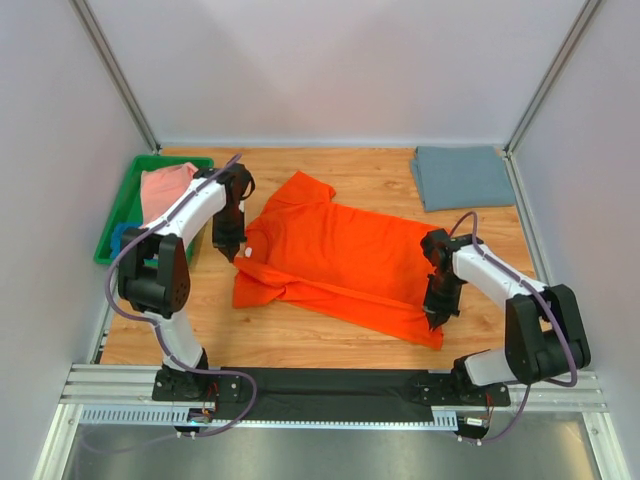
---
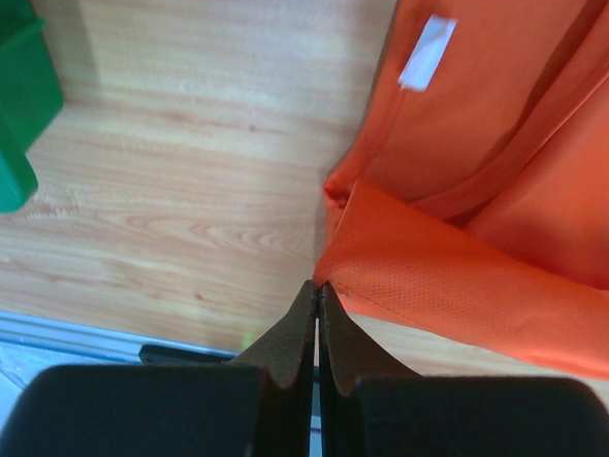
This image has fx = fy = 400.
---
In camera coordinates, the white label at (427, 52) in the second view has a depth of 15 cm.
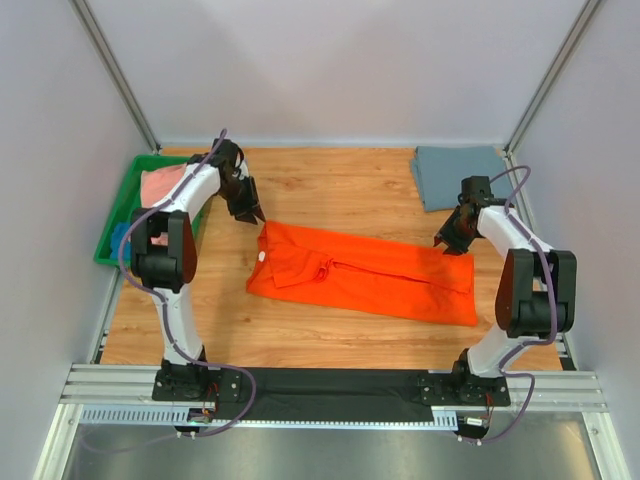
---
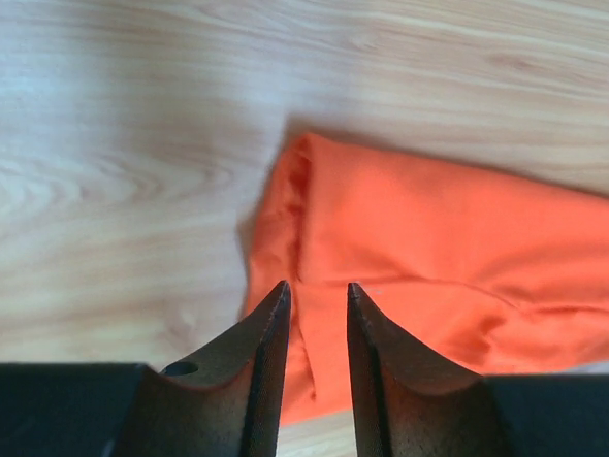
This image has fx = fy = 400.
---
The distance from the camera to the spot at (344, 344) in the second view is 9 cm.
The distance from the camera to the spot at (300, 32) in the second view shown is 16 cm.
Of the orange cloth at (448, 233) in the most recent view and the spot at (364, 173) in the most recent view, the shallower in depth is the spot at (364, 173) in the most recent view.
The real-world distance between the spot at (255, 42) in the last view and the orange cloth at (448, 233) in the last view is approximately 15 cm.
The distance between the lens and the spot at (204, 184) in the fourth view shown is 17 cm.
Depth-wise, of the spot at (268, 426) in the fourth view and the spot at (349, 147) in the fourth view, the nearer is the spot at (268, 426) in the fourth view.
